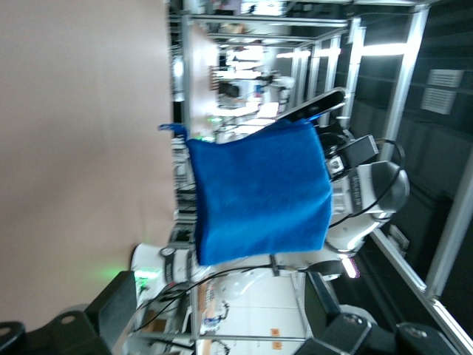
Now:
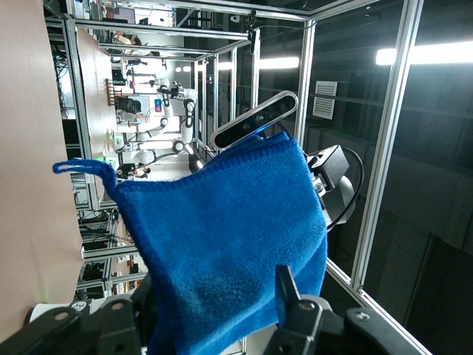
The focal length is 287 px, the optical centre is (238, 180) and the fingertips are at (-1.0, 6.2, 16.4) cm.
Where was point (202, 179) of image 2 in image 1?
[240, 144]
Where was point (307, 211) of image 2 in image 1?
[314, 177]
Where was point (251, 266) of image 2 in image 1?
[259, 199]
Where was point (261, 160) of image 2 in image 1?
[282, 137]
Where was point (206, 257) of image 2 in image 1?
[230, 187]
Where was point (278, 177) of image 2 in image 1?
[294, 150]
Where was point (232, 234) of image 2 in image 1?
[252, 180]
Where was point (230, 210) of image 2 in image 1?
[256, 166]
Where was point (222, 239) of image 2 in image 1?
[245, 181]
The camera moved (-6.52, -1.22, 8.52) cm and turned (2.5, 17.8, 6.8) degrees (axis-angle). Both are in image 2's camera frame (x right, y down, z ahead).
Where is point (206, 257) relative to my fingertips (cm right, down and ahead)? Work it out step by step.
Match in image 1: (230, 187)
Lens distortion: small
Without the rotation = (230, 187) rotated by (-2.5, -17.8, -6.8) degrees = (139, 207)
Parallax in x = 139 − 206 = -67 px
Pixels from centre = 139 − 238 = -99 px
Depth = (focal length × move right − pixels from centre × move ahead) / parallax = (287 × (-6.52) − (-99) × 8.52) / (-67) = (-1871.24 − (-843.48)) / (-67) = -1027.76 / (-67) = 15.3 cm
Right of the camera = (x − centre x) × depth / focal length = (206 − 238) × 15.3 / 287 = -1.7 cm
Down from the camera = (y − centre y) × depth / focal length = (257 − 180) × 15.3 / 287 = 4.1 cm
From the fingertips = (right, down, depth) − fingertips = (-1.7, 4.1, 15.3) − (-1.0, 6.2, 16.4) = (-0.7, -2.1, -1.1) cm
If I closed now, would that point be between the fingertips? no
